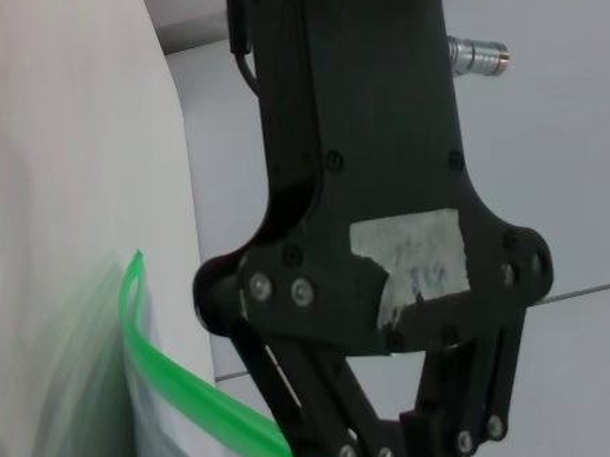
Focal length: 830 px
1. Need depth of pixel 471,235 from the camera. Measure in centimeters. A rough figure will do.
13 centimeters
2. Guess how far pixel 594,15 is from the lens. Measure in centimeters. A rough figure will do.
63 centimeters
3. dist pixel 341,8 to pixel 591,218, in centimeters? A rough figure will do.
48 centimeters
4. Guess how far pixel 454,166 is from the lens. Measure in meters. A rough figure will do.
0.13 meters
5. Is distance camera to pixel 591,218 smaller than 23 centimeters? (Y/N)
N
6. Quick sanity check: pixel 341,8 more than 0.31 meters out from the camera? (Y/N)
N
